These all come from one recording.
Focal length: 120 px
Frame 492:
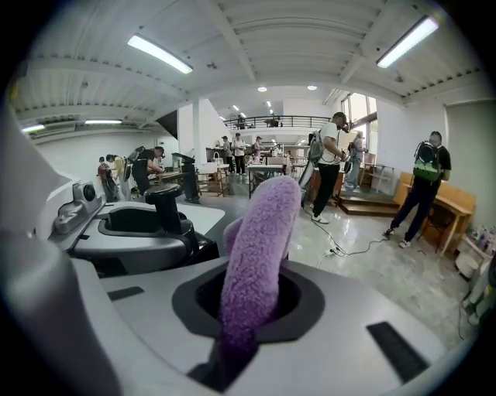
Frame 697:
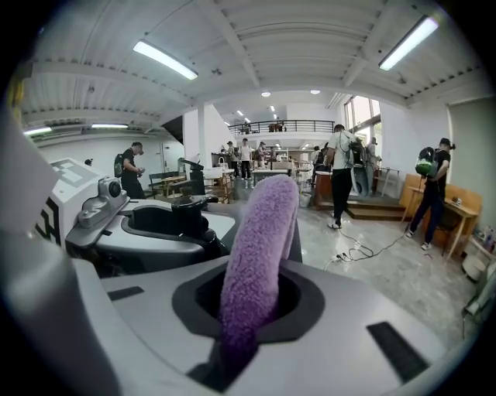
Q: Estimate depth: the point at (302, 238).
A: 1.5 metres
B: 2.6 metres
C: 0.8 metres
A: A
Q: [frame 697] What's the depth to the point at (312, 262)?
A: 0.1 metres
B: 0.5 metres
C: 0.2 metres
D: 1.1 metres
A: D
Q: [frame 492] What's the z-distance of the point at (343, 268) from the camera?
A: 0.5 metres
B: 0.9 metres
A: B
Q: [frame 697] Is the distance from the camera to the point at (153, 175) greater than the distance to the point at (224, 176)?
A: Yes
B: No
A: A
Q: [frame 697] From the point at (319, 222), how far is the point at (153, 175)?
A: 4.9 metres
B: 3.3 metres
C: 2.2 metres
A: A
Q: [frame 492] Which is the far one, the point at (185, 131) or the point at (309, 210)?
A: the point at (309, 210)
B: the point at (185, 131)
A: B
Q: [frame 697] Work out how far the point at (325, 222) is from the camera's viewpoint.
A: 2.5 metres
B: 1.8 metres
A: B
